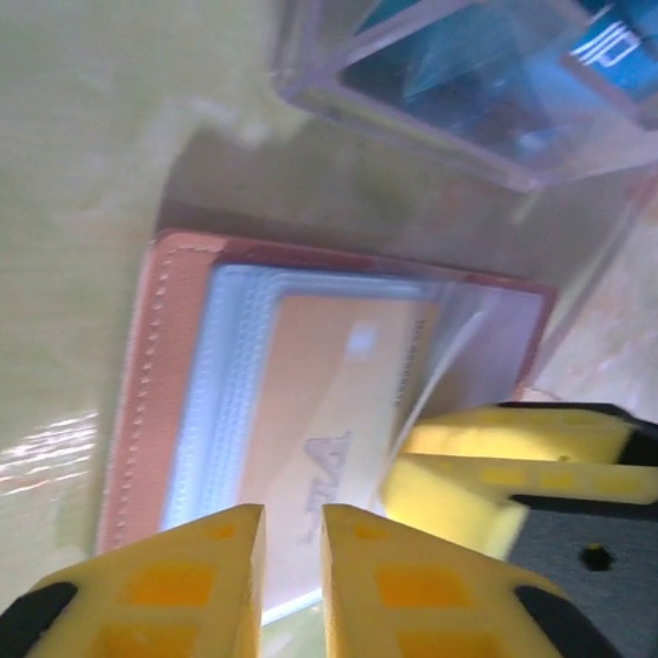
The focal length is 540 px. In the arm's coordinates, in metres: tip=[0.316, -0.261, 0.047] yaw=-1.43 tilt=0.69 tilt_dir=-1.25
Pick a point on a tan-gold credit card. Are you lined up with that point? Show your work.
Tan-gold credit card: pixel (346, 366)
Going straight down, the gripper lands at: (218, 433)
Offset right in the picture ~ 0.035 m
Offset up in the picture ~ 0.006 m
Picture right, in the arm's axes = (cos(yaw), sin(yaw)) = (cos(-1.43), sin(-1.43)) = (0.140, -0.990)
Picture up, in the arm's axes = (-sin(yaw), cos(yaw)) = (0.990, 0.140)
Move = offset right * picture right + offset up * picture up = 0.035 * (0.140, -0.990) + 0.006 * (0.990, 0.140) = (0.011, -0.034) m
New position = tip + move = (0.316, -0.261) + (0.011, -0.034) = (0.327, -0.295) m
Length of the move = sqrt(0.011**2 + (-0.034)**2) = 0.036 m
Lined up (within 0.02 m)? 0.036 >= 0.02, so no
